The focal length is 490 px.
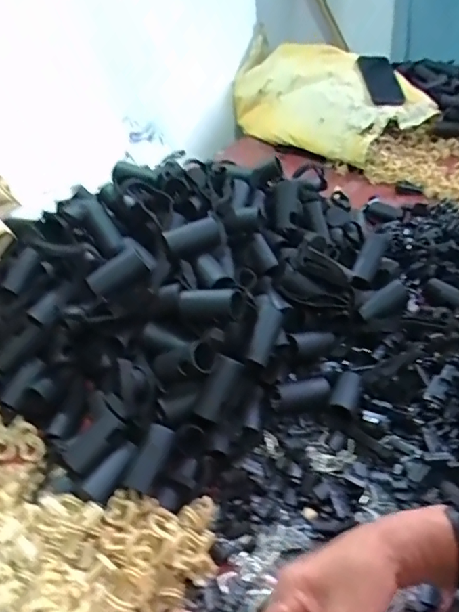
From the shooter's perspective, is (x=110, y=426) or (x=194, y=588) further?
(x=110, y=426)

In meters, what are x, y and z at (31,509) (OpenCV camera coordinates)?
(-0.178, 0.183, 0.441)

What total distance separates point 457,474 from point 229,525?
215 mm

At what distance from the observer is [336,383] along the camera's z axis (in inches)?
21.96

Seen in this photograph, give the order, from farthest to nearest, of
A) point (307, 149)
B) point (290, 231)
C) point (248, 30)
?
point (248, 30) > point (307, 149) > point (290, 231)

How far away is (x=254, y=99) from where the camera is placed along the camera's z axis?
1.323 meters

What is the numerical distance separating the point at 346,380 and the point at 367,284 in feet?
0.444

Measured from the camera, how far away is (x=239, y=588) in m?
0.406

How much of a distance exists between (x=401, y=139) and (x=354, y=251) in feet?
1.682

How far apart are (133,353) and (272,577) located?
0.251 meters

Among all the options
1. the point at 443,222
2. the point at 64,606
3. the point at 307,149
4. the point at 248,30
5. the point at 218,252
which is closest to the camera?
the point at 64,606

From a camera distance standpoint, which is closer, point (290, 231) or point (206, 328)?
point (206, 328)

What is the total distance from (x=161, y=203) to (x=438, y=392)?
0.370 metres

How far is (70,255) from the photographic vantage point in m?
0.554

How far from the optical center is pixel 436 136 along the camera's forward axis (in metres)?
1.089

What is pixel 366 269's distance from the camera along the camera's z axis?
24.12 inches

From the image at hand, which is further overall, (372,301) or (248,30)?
(248,30)

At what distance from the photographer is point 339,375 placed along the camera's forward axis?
556mm

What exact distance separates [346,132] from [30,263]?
27.73 inches

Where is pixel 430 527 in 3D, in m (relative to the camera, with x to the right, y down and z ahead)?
(0.133, 0.147, 0.325)

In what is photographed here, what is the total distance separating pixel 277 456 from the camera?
0.496 meters

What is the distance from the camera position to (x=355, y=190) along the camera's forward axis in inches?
39.79

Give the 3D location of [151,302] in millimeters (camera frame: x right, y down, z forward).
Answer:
(-81, -3, 507)
